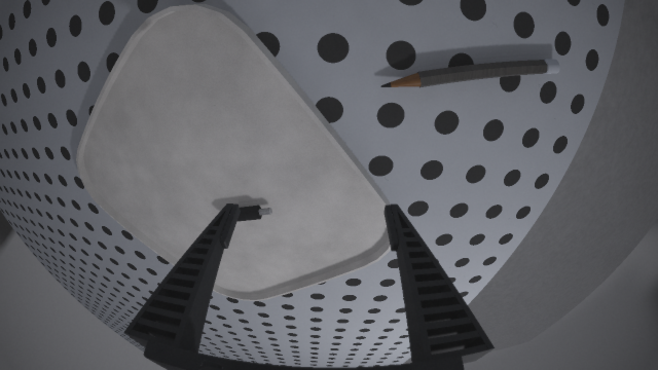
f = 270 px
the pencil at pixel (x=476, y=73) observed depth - 136 mm
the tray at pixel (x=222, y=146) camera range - 182 mm
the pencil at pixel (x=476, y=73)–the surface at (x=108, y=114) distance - 273 mm
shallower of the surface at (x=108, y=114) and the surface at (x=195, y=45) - the surface at (x=195, y=45)
